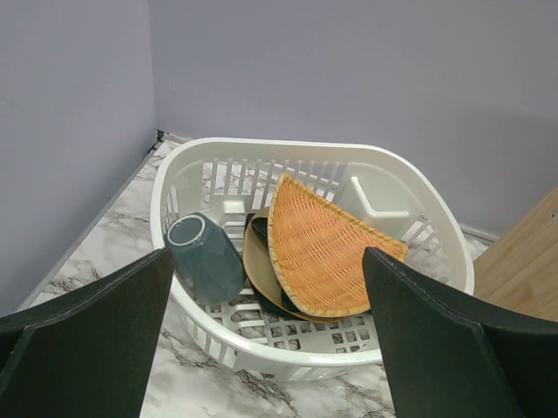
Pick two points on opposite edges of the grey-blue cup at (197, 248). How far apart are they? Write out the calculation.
Physical span ≈ 12.6 cm
Edge pixels: (178, 219), (230, 299)
Span in the image = √((230 - 178)² + (299 - 219)²) = 95 px
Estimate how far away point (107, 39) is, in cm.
49.1
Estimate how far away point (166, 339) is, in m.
0.448
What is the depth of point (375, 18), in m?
0.515
